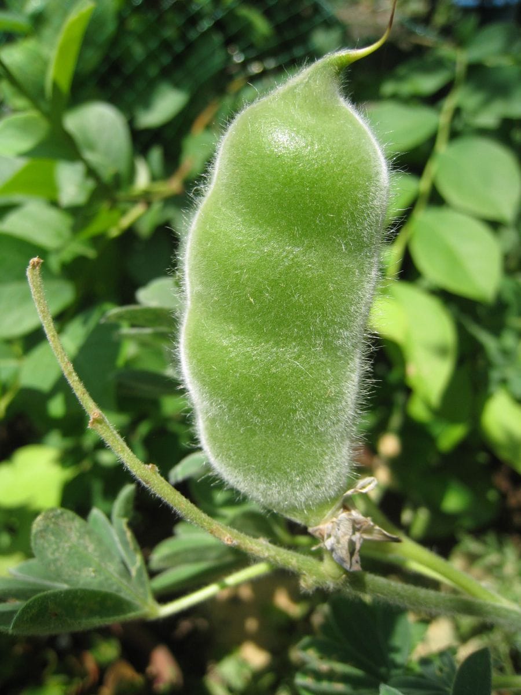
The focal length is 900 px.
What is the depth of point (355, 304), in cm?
12.6
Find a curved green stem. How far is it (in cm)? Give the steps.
Position in the image: (423, 558)
Edge pixels: (356, 500), (509, 605)
Size in pixels = √((509 - 356)² + (605 - 500)²) = 186 px
Physical size ≈ 3.1 cm
Distance from the camera = focal length × physical size / size in pixels = 900 × 3.1 / 186 = 15.0 cm
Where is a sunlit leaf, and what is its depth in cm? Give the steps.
Position in the image: (419, 337)
Edge pixels: (395, 282), (438, 405)
Size in pixels = √((438 - 395)² + (405 - 282)²) = 130 px
Physical size ≈ 3.1 cm
Distance from the camera = focal length × physical size / size in pixels = 900 × 3.1 / 130 = 21.5 cm
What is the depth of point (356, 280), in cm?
12.6
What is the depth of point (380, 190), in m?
0.123
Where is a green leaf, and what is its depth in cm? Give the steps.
Position in the image: (73, 611)
Edge pixels: (13, 619), (142, 607)
Size in pixels = √((142 - 13)² + (619 - 607)²) = 130 px
Physical size ≈ 1.9 cm
Distance from the camera = focal length × physical size / size in pixels = 900 × 1.9 / 130 = 13.2 cm
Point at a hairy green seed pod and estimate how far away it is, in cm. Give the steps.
Position in the image: (284, 292)
Edge pixels: (267, 507), (305, 69)
Size in pixels = √((305 - 267)² + (507 - 69)²) = 440 px
Physical size ≈ 6.1 cm
Distance from the camera = focal length × physical size / size in pixels = 900 × 6.1 / 440 = 12.5 cm
